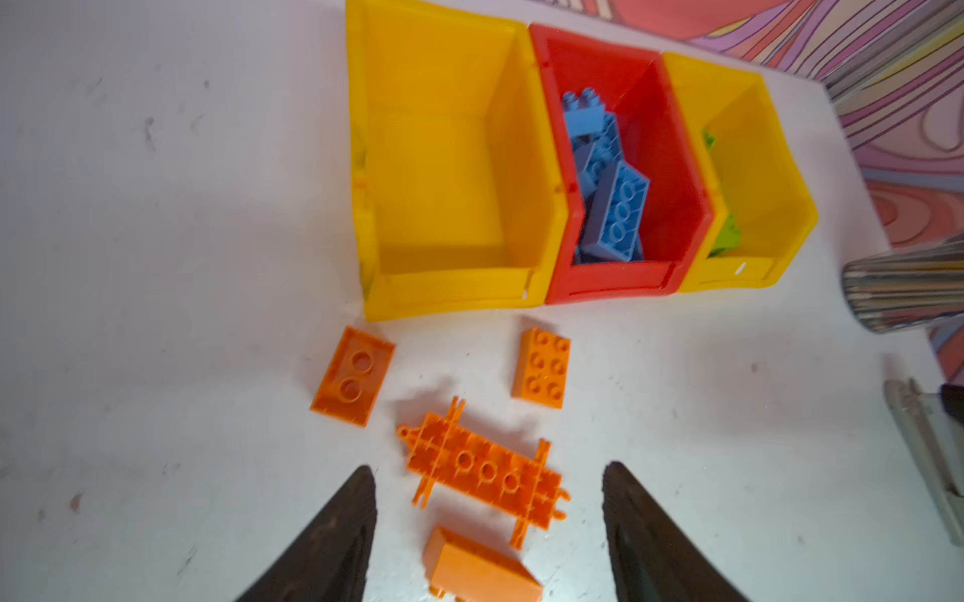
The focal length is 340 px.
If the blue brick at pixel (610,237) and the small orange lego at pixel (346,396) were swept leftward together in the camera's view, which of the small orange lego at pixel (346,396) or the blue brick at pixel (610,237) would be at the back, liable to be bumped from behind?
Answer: The blue brick
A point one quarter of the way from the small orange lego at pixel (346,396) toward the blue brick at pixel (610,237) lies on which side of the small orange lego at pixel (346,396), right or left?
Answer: Right
